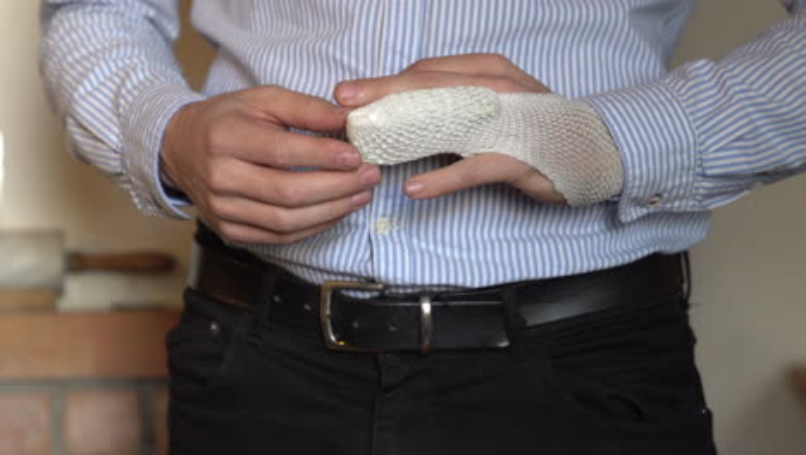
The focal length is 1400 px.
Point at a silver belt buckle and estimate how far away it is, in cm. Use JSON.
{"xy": [367, 288], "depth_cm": 95.7}
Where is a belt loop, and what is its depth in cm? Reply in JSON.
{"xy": [514, 321], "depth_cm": 94.8}
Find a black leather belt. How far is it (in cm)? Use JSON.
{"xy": [427, 305], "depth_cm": 94.6}
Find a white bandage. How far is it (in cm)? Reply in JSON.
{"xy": [498, 131], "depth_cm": 88.6}
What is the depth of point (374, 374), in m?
0.965
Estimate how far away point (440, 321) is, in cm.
94.9
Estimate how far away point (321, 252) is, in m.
0.975
